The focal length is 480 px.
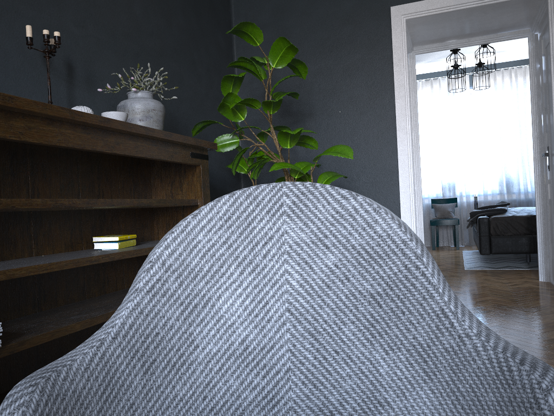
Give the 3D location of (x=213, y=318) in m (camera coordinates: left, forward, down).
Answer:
(0.10, 0.78, 0.17)

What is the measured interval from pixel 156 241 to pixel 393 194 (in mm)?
1917

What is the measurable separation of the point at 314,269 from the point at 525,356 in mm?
337

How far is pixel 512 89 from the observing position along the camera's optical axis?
750cm

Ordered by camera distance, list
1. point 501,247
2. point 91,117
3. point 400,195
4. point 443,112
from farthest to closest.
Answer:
1. point 443,112
2. point 501,247
3. point 400,195
4. point 91,117

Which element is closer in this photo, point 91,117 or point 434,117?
point 91,117

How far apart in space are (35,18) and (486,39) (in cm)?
376

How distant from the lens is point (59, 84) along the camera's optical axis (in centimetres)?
232

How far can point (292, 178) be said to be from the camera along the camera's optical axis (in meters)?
2.86

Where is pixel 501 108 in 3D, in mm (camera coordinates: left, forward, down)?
(-3561, 7600, -1694)

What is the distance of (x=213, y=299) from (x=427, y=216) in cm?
774

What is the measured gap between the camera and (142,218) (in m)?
2.81

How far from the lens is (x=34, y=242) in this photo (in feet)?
6.86

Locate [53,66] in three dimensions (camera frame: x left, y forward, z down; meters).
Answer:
(1.07, 2.30, -0.71)

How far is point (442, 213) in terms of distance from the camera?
762 centimetres

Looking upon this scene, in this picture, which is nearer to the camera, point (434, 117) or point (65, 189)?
point (65, 189)

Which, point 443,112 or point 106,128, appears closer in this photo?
point 106,128

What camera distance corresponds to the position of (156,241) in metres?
2.81

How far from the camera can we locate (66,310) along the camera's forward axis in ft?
6.89

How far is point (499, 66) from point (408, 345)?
27.2 ft

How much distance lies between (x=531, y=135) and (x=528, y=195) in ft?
3.03

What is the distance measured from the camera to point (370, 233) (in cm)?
76

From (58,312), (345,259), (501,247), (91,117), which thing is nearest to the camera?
(345,259)
